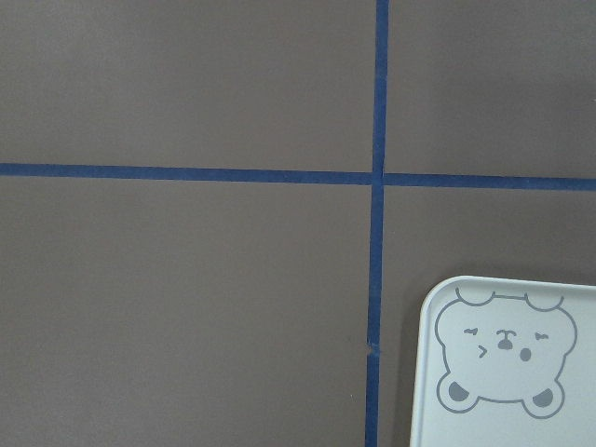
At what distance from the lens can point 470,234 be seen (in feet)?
1.140

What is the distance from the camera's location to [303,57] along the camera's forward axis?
0.348m

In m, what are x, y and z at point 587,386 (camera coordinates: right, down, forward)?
(0.231, 0.129, 0.345)

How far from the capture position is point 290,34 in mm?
348

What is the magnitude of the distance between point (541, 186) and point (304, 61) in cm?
21.5

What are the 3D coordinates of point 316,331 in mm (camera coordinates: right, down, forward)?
(14, 85, 348)

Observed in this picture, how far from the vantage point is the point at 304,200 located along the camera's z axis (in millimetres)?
348

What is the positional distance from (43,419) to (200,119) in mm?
274

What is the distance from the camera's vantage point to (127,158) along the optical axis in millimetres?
349

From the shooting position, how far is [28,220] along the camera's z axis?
348mm

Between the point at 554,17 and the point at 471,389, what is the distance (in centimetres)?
30.7

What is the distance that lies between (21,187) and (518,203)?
1.311ft

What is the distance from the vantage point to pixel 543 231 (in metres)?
0.347

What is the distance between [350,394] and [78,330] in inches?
8.85

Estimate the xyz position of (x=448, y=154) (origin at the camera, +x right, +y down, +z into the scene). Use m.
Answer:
(0.120, -0.058, 0.348)

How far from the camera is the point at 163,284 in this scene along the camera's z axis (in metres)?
0.348

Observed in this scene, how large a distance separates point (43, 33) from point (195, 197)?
18.2 cm

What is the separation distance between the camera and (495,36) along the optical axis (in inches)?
13.68
